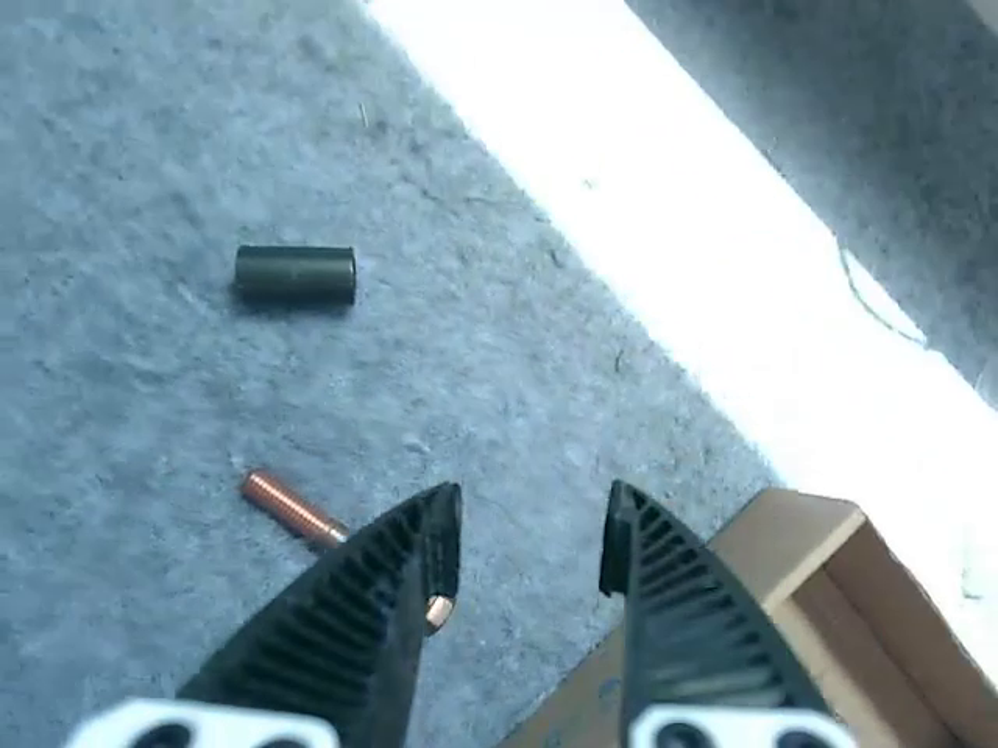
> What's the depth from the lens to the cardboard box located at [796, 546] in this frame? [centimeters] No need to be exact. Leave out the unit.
21
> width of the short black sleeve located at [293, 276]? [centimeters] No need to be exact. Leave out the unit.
2
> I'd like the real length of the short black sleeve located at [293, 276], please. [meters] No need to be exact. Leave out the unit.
0.03
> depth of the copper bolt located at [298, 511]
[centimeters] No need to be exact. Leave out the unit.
22
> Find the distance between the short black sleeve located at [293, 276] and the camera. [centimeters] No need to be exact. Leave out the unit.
21
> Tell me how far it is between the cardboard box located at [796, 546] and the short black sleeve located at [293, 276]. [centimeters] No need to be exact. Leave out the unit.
17
